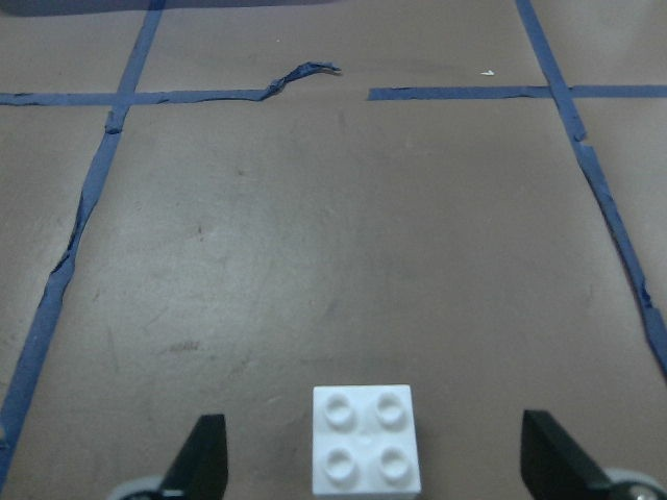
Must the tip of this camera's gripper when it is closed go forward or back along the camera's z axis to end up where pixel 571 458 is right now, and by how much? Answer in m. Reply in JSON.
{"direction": "back", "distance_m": 0.044}

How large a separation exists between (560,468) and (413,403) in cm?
6.2

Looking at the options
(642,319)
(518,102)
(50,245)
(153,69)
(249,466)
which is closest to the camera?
(249,466)

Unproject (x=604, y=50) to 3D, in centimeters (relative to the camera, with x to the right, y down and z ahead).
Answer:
(16.0, -11.9, 28.7)

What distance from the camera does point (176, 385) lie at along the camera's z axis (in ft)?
0.591

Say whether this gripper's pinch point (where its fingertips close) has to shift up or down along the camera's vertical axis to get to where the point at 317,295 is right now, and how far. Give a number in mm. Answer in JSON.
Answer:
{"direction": "up", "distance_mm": 39}

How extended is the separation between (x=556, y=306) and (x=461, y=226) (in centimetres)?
5.2

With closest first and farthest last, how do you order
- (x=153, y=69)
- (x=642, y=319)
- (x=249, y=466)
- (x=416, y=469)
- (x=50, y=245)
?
1. (x=416, y=469)
2. (x=249, y=466)
3. (x=642, y=319)
4. (x=50, y=245)
5. (x=153, y=69)

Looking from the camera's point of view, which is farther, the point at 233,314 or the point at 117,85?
the point at 117,85

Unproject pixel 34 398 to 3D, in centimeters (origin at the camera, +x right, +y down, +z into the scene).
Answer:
(-11.1, 5.5, 17.8)

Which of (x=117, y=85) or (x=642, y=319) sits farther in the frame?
(x=117, y=85)

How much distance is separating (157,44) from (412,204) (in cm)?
19.3

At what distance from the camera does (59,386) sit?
7.11 inches

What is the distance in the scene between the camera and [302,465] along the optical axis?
0.541ft

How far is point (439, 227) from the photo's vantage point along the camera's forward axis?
218 millimetres

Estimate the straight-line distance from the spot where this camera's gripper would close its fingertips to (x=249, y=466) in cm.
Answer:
4.4

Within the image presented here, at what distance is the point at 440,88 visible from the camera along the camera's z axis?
270mm

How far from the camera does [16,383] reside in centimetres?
18.1

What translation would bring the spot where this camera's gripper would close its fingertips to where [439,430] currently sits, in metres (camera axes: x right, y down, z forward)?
(0.025, 0.006, 0.010)

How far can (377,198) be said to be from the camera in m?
0.228

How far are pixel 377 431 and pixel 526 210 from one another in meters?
0.128

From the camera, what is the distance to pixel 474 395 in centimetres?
17.7

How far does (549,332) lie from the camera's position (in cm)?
19.0

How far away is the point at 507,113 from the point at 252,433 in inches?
8.02

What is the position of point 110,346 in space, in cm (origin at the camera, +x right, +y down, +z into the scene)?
(-8.8, 3.8, 18.9)

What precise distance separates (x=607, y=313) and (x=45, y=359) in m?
0.222

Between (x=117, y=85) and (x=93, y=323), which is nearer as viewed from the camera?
(x=93, y=323)
